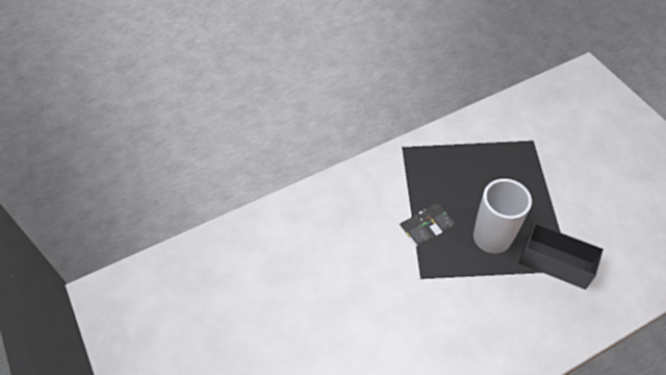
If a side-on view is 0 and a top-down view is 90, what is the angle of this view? 56 deg.
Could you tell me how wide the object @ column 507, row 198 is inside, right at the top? 2.7 inches.
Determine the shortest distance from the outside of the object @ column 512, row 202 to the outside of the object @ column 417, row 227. 1.4 inches.
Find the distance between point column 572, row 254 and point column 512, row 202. 5.6 inches.
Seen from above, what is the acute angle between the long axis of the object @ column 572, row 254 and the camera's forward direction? 62 deg.
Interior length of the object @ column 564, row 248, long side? 4.4 inches.
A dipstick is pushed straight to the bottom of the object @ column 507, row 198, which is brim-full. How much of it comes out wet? 4.7 inches.
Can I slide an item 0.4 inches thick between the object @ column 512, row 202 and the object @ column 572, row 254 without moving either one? Yes.
